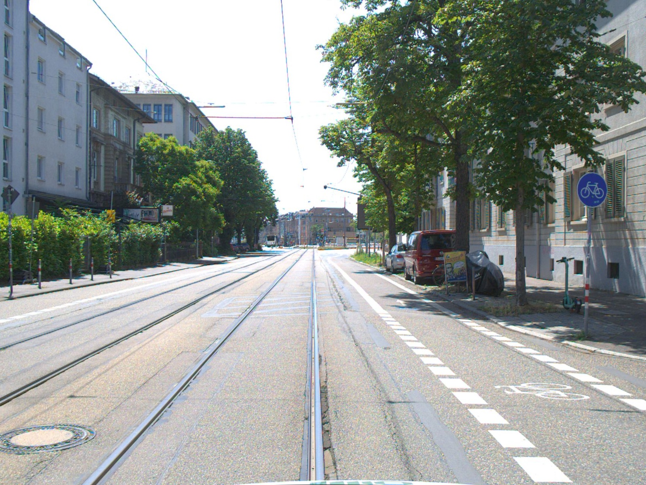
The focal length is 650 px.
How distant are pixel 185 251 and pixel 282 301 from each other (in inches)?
1609

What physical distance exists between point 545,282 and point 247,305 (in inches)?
526

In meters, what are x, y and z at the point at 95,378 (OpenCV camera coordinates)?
(-2.50, 1.43, 7.19)

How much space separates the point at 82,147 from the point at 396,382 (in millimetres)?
44824

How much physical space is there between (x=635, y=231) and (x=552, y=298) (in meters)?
2.94

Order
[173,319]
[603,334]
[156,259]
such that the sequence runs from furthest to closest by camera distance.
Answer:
1. [156,259]
2. [173,319]
3. [603,334]

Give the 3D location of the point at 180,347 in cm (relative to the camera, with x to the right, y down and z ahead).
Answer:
(-207, 146, 951)

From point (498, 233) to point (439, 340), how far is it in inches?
904

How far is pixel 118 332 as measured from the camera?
1109cm

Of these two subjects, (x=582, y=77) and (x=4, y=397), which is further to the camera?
(x=582, y=77)

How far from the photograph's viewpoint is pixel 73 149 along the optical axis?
45.5 meters

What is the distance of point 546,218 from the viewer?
25.6 m

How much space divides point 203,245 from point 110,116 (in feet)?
69.0

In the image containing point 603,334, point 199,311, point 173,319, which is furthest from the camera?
point 199,311

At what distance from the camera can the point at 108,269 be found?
110 feet

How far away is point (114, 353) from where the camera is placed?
29.4ft

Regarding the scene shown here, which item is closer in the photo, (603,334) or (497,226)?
(603,334)

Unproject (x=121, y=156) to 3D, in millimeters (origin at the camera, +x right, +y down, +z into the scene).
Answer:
(-17384, -7028, 56200)

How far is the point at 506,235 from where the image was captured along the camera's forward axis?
31124 mm

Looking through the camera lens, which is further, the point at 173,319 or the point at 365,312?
the point at 365,312

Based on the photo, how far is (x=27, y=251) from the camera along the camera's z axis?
24.6m

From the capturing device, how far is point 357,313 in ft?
47.9

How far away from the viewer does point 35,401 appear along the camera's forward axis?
6215 millimetres
